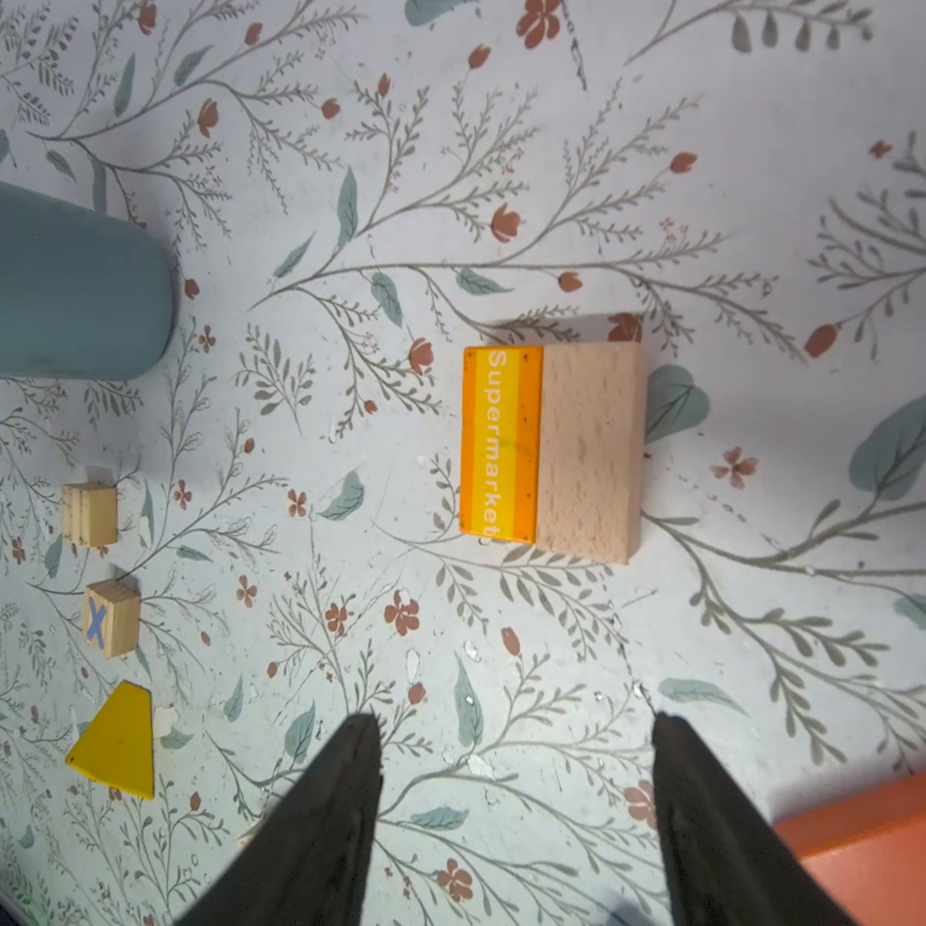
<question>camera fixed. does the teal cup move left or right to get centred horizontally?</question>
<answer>right</answer>
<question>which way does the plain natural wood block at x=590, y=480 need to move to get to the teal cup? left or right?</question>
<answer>left</answer>
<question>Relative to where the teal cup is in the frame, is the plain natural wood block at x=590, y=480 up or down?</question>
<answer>down</answer>
